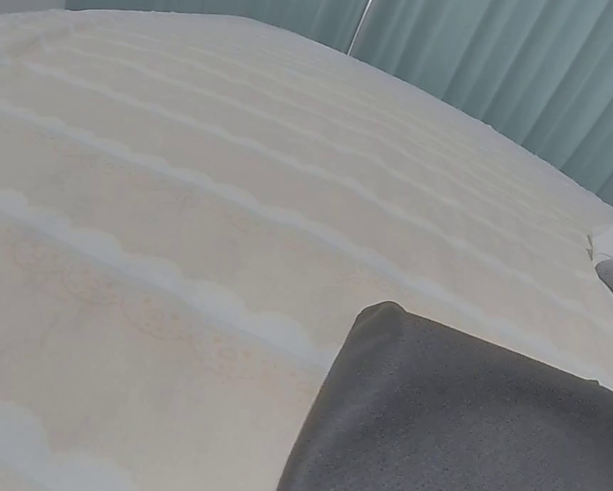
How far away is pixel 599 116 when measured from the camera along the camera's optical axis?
3.887ft

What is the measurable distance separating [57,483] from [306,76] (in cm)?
58.9

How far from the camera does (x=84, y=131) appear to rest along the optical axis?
0.745 ft

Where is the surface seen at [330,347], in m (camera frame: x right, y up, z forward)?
(0.009, -0.039, 0.138)

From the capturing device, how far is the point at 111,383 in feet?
0.330

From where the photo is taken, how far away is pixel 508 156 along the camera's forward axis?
73.4 centimetres

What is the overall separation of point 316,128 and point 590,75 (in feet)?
4.668

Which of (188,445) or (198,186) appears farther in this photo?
(198,186)

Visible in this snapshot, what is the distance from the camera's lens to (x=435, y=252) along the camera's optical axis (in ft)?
0.754

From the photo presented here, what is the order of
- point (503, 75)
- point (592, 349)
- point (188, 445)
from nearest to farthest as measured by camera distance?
point (188, 445) < point (592, 349) < point (503, 75)

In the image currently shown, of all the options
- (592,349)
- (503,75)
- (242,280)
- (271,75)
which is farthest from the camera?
(503,75)

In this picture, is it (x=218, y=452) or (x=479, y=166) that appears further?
(x=479, y=166)

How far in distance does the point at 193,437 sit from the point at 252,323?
5.1 centimetres

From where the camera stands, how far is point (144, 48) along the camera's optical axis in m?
0.447

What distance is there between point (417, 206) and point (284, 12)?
1530 millimetres

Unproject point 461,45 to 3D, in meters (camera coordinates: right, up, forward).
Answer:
(0.549, 0.794, 1.298)

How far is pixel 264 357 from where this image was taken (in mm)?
125

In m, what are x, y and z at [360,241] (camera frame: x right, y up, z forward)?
(0.030, 0.003, 0.210)

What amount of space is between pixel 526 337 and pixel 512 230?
172 mm

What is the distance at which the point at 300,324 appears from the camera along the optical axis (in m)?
0.143

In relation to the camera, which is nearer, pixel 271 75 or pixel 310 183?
pixel 310 183

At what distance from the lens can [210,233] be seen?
0.573ft

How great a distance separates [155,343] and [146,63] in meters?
0.377
